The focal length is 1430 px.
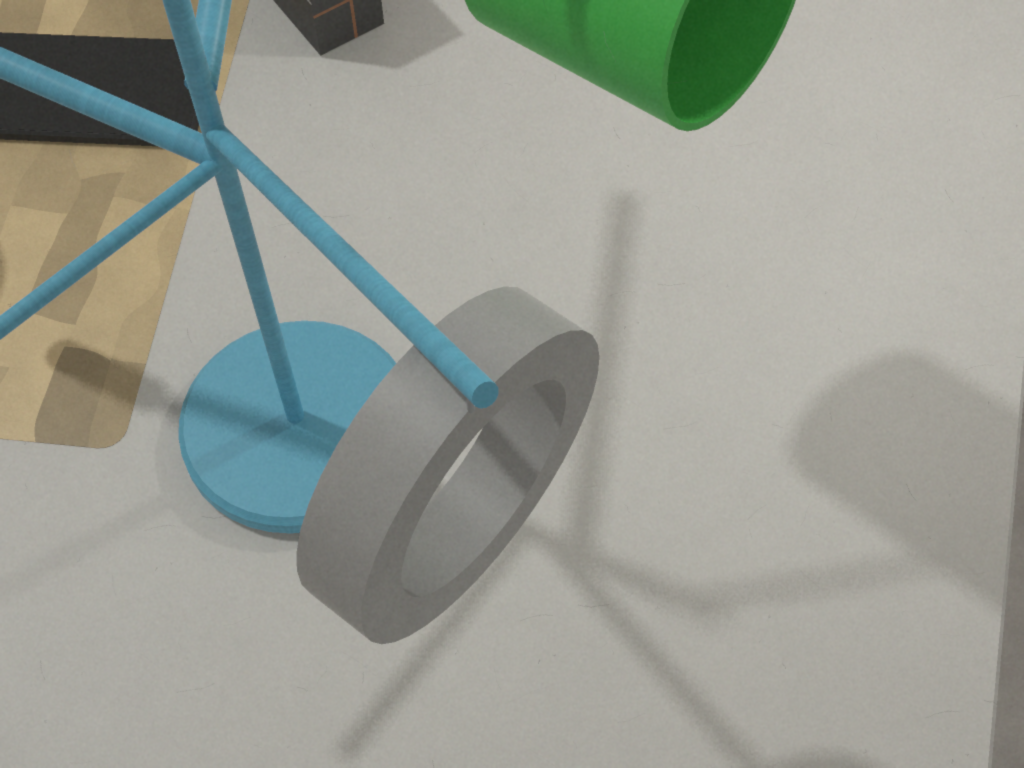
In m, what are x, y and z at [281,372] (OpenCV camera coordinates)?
(-0.102, -0.005, 0.633)

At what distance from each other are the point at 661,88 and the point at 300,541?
0.597 feet

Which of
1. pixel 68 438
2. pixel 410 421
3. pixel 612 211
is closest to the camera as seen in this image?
pixel 410 421

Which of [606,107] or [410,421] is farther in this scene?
[606,107]

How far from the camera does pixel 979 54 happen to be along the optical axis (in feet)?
2.64

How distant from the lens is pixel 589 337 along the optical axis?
417mm

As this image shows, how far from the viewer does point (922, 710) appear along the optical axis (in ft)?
2.02

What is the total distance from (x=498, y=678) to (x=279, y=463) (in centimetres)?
14.2

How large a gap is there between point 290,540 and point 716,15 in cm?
30.6

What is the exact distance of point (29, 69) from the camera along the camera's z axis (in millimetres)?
511

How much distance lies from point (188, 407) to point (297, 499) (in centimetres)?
7.4

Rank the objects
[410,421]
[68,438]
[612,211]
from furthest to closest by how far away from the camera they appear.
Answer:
[612,211]
[68,438]
[410,421]

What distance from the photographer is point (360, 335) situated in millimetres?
699

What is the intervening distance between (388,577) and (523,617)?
256 millimetres

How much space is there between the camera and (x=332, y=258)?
0.41 meters

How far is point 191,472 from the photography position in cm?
66.3

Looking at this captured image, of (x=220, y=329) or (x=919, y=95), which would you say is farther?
(x=919, y=95)

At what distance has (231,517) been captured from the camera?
65.8cm

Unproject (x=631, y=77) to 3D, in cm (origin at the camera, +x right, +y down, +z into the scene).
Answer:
(3.8, -9.8, 45.8)

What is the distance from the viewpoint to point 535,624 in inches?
25.05

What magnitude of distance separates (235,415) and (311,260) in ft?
0.34

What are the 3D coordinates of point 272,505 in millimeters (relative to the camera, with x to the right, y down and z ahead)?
(-109, 55, 652)

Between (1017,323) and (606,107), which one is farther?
(606,107)
